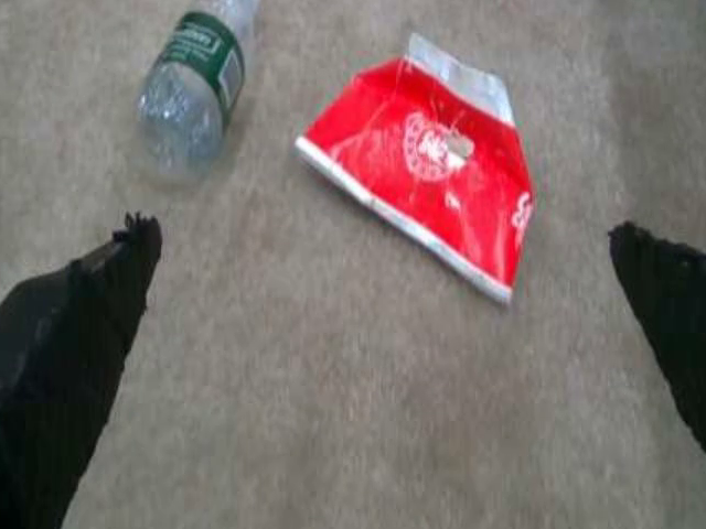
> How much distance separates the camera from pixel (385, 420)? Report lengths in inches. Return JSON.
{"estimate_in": 12.2}
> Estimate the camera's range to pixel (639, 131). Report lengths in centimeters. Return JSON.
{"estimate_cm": 46.9}
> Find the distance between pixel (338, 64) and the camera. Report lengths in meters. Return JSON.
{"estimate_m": 0.465}
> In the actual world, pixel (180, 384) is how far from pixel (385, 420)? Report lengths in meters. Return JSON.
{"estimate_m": 0.118}
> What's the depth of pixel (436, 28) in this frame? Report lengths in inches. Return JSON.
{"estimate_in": 20.0}
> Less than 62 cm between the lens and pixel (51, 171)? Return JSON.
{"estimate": true}
